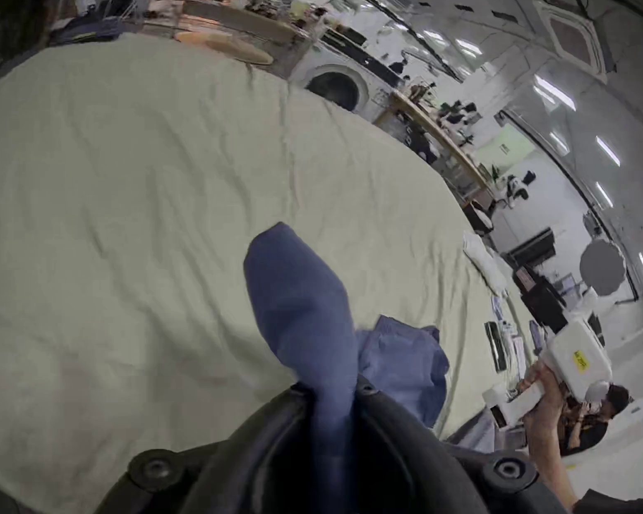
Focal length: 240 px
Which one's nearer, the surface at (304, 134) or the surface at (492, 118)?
surface at (304, 134)

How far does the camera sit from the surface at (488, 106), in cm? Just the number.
463.8

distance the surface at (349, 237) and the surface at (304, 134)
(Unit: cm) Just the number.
30.4

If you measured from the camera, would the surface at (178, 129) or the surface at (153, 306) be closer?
surface at (153, 306)

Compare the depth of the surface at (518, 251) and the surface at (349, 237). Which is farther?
surface at (518, 251)

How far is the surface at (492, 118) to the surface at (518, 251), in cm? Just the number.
407.7

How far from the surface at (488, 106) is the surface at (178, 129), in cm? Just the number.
768.5

